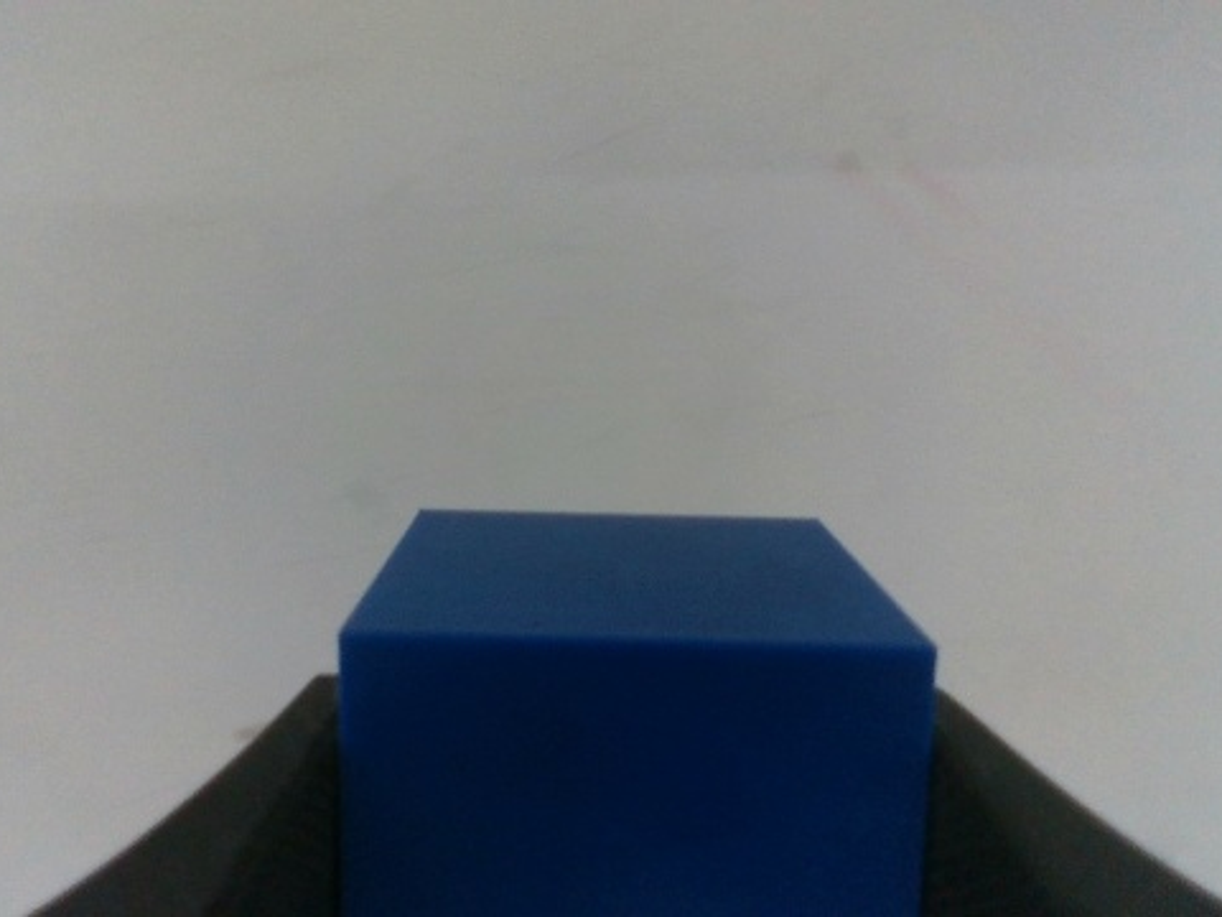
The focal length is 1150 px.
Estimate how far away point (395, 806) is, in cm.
10.8
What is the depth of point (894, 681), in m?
0.108
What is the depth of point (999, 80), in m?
0.269
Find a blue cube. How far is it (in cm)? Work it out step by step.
Location: (640, 696)
Edge pixels: (342, 714), (930, 714)
Size in the image = 930 - 342 = 588 px
Physical size ≈ 5.4 cm
Depth = focal length × physical size / size in the image = 1150 × 5.4 / 588 = 10.6 cm
